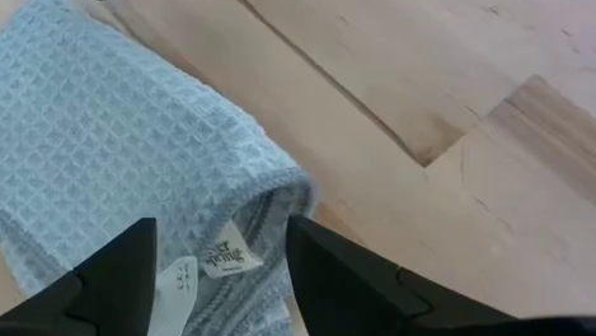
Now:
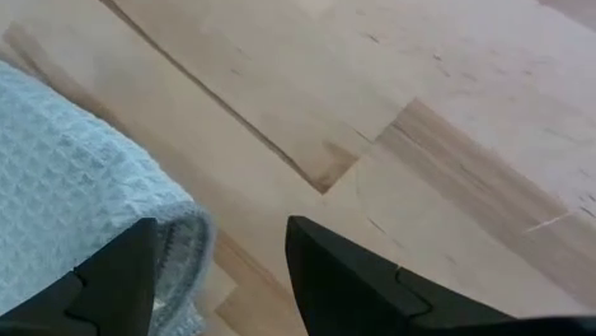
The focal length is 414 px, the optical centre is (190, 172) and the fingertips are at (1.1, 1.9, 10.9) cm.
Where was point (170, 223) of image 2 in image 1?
[276, 188]
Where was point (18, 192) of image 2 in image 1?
[123, 151]
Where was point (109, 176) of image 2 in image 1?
[219, 139]
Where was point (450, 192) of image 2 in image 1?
[566, 173]
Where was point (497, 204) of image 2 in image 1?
out of view
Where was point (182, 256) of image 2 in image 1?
[279, 221]
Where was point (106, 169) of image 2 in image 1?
[215, 133]
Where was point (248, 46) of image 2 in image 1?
[354, 17]
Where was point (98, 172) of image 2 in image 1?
[206, 135]
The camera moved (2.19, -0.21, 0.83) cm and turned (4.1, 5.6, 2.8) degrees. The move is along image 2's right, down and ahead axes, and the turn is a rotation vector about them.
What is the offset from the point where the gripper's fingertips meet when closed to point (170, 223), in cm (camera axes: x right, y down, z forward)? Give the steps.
In image 1: (276, 188)
Lens distortion: small
With the camera's turn undone = (276, 188) rotated by (-4.1, -5.6, -2.8) degrees = (236, 214)
Parallax in x = 236 - 170 = 66 px
Pixels from centre = 236 - 190 = 46 px
Depth = (focal length · move right - pixels from centre · move ahead) / parallax = (414 · 2.19 - 46 · 0.83) / 66 = (906.66 - 38.18) / 66 = 868.48 / 66 = 13.2 cm
Right of the camera = (x - centre x) · depth / focal length = (170 - 190) · 13.2 / 414 = -0.6 cm
Down from the camera = (y - centre y) · depth / focal length = (223 - 172) · 13.2 / 414 = 1.6 cm
From the fingertips = (right, down, depth) - fingertips = (-0.6, 1.6, 13.2) - (1.1, 1.9, 10.9) = (-1.7, -0.3, 2.3) cm
Would the fingertips close on that exact spot? no
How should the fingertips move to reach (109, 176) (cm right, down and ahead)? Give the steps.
In image 1: (219, 139)
Lens distortion: small
With the camera's turn undone = (219, 139) rotated by (-4.1, -5.6, -2.8) degrees = (178, 168)
Parallax in x = 178 - 109 = 69 px
Pixels from centre = 178 - 190 = -12 px
Depth = (focal length · move right - pixels from centre · move ahead) / parallax = (414 · 2.19 - (-12) · 0.83) / 69 = (906.66 - (-9.96)) / 69 = 916.62 / 69 = 13.3 cm
Right of the camera = (x - centre x) · depth / focal length = (109 - 190) · 13.3 / 414 = -2.6 cm
Down from the camera = (y - centre y) · depth / focal length = (176 - 172) · 13.3 / 414 = 0.1 cm
From the fingertips = (right, down, depth) - fingertips = (-2.6, 0.1, 13.3) - (1.1, 1.9, 10.9) = (-3.7, -1.8, 2.4) cm
Would the fingertips close on that exact spot? no
